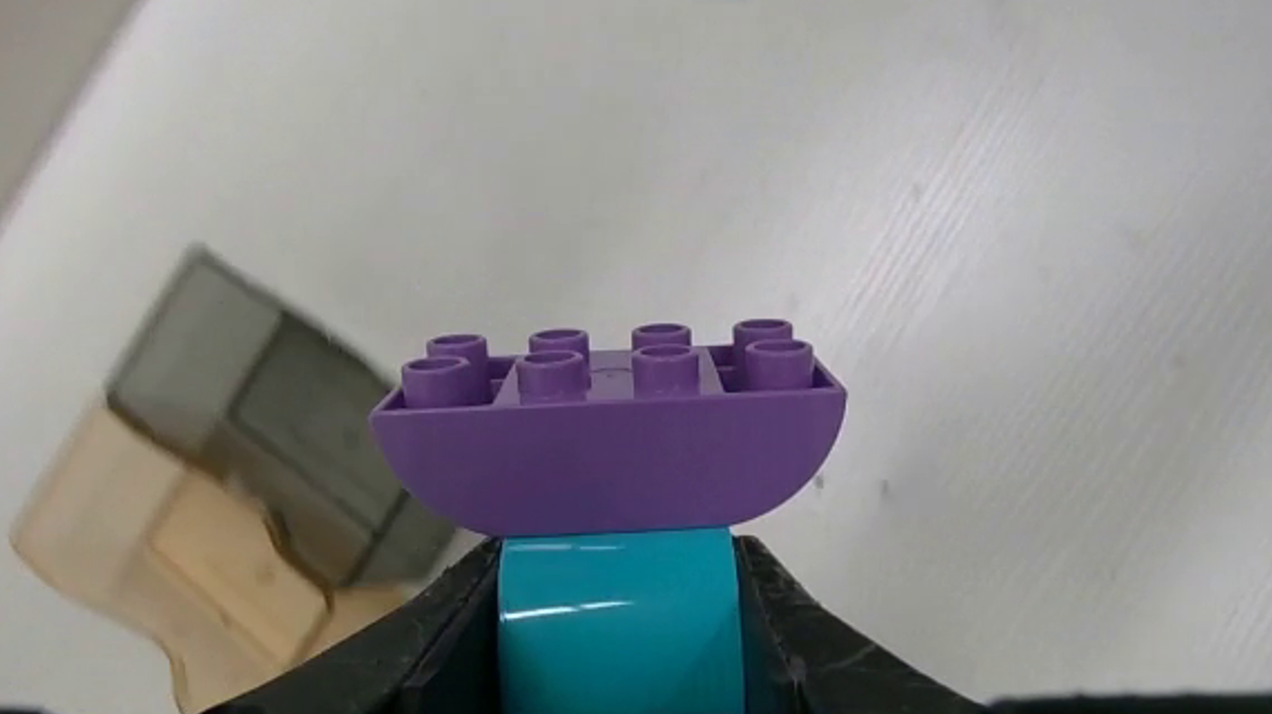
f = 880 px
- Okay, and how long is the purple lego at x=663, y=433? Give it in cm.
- That's around 6.1 cm.
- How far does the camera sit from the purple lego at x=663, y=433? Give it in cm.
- The purple lego at x=663, y=433 sits about 11.7 cm away.
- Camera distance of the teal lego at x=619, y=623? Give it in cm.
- That's 11.4 cm.
